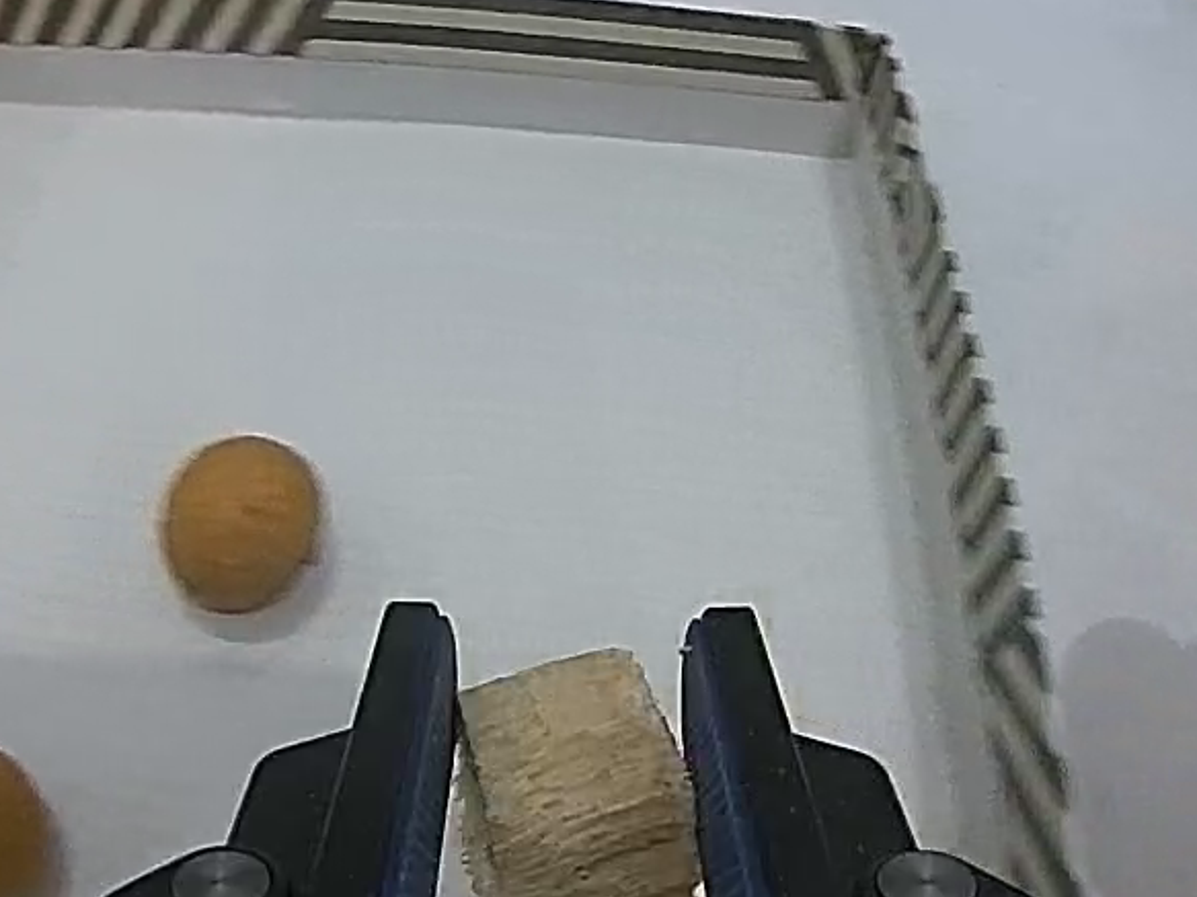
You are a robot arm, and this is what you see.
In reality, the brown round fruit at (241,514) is 2.5 cm wide.
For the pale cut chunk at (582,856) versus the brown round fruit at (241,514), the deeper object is the brown round fruit.
